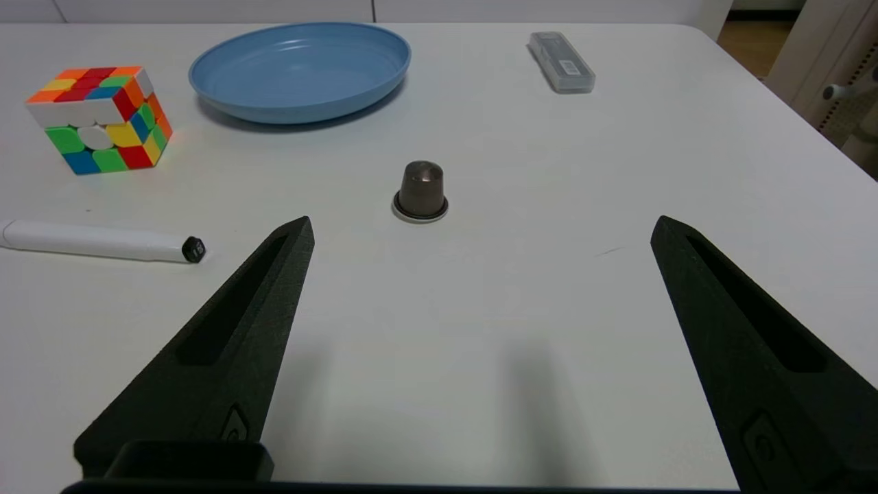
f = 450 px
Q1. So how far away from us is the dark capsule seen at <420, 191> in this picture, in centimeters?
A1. Estimated at 27.1 cm.

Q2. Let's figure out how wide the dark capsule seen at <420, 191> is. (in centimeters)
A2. The dark capsule seen at <420, 191>: about 2.8 cm.

